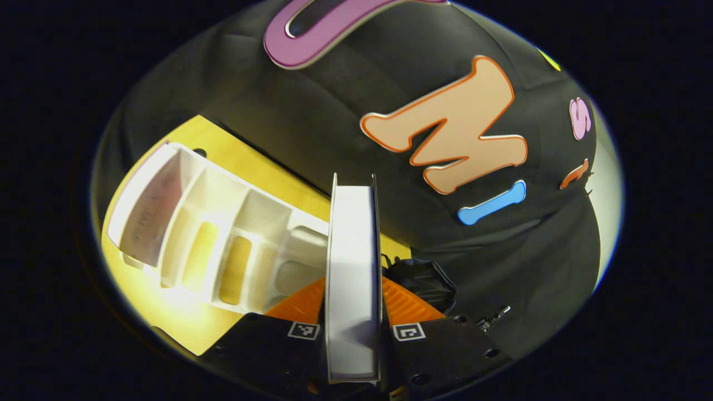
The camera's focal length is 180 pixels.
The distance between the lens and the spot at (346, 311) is 3.5 inches.
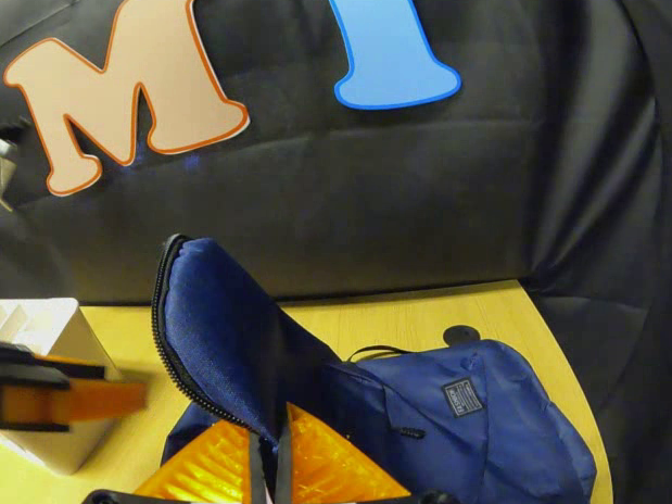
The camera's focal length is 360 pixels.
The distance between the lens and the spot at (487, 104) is 14.9 inches.
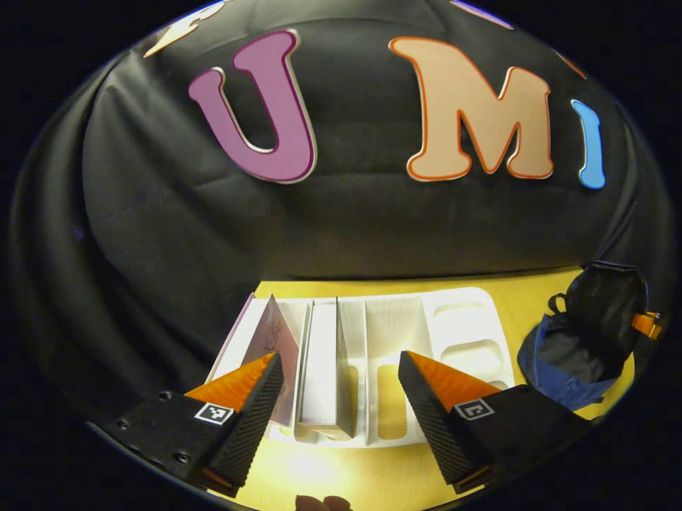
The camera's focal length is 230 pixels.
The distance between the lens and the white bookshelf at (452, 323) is 10.0 inches.
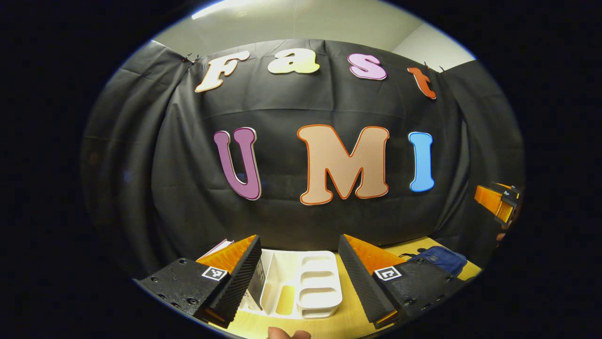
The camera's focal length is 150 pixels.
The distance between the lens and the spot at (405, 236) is 21.6 inches.
